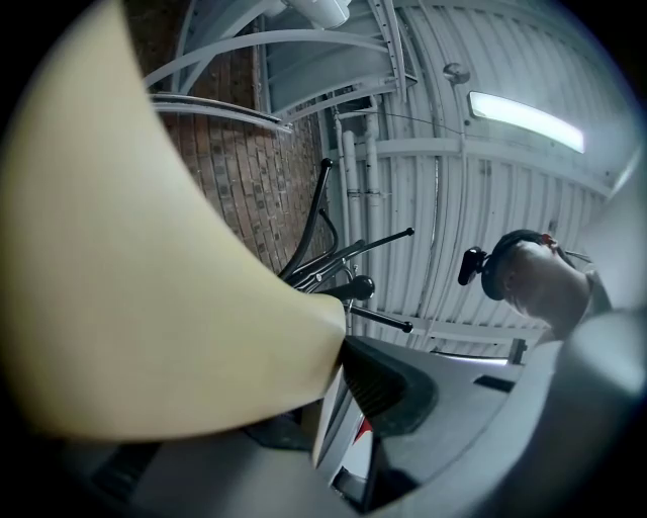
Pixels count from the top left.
From the camera's point of view, which is nearer: point column 278, row 182 or point column 395, row 155? -> Point column 278, row 182.
How much further from the camera does point column 464, row 243 appear to be than point column 464, row 279, in centimetres? -> 91.5cm behind.
What is the distance between the camera and point column 359, row 161, in centimetres? -> 128.5cm or so.
